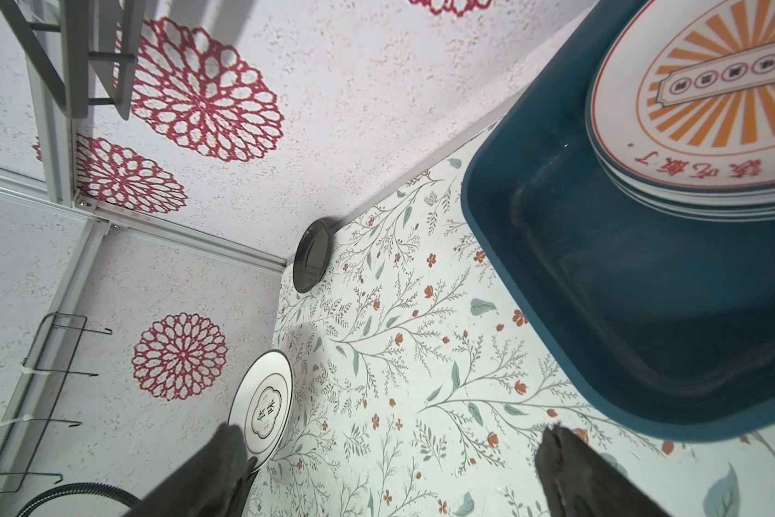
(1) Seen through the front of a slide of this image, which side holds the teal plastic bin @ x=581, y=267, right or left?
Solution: right
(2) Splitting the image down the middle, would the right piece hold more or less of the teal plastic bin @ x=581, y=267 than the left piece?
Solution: more
